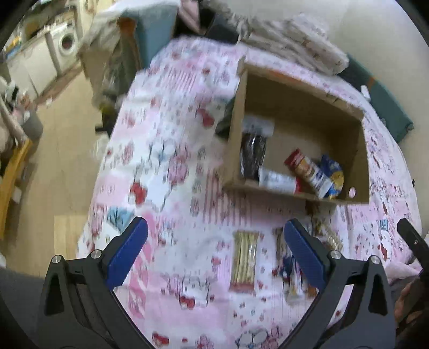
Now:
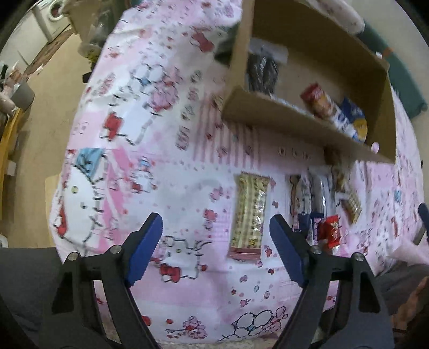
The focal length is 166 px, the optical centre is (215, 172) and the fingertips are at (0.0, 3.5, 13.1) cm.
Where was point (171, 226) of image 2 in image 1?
[188, 269]
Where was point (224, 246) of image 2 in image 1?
[227, 282]
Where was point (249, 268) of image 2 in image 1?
[246, 297]
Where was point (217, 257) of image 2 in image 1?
[221, 290]
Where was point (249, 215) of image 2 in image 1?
[244, 259]
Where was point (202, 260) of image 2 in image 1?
[210, 292]
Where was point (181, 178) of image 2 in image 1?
[195, 235]
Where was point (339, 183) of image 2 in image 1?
[317, 229]
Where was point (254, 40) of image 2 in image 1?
[247, 118]
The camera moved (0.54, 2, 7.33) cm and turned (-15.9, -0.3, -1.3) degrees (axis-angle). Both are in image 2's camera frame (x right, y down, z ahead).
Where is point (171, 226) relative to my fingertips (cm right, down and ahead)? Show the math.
Same point in image 1: (188, 269)
Lens distortion: too large to triangulate
Depth ≈ 16.0 cm
Right of the camera ≈ -4.5 cm
Down from the camera ≈ 5.7 cm
Offset = (right, down, depth) - fingertips = (-4.5, 5.7, 16.0) - (0.0, 3.5, 13.1) = (-4.5, 2.2, 2.9) cm
Would the fingertips close on that exact spot? no
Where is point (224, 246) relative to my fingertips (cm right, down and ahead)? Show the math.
Same point in image 1: (227, 282)
Lens distortion: too large to triangulate
Depth ≈ 16.3 cm
Right of the camera ≈ 1.0 cm
Down from the camera ≈ 7.9 cm
Offset = (right, down, depth) - fingertips = (1.0, 7.9, 16.3) - (0.0, 3.5, 13.1) = (1.0, 4.4, 3.2) cm
Would the fingertips close on that exact spot? no
